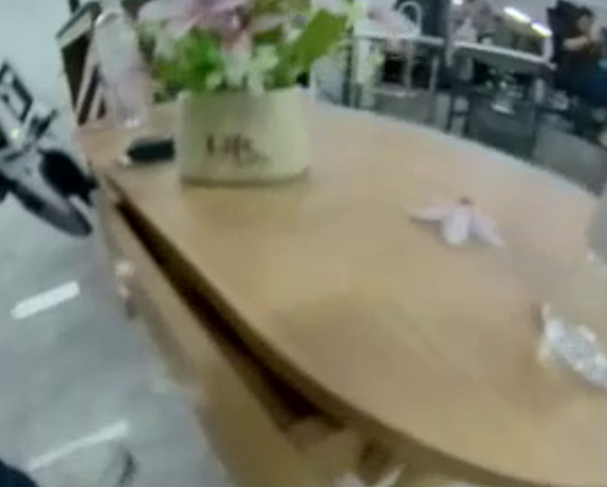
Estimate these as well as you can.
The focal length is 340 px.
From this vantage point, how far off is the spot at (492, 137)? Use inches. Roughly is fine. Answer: Around 118 inches.
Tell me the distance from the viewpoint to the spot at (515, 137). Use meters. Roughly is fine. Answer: Depth: 2.80 meters.
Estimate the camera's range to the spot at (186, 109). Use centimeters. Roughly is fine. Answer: The spot at (186, 109) sits about 29 centimeters away.
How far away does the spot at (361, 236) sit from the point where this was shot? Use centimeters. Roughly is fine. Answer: Its depth is about 22 centimeters.
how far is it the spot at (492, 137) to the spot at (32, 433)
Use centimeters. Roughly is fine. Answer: It comes to 360 centimeters.
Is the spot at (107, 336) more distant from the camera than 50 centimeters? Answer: Yep.
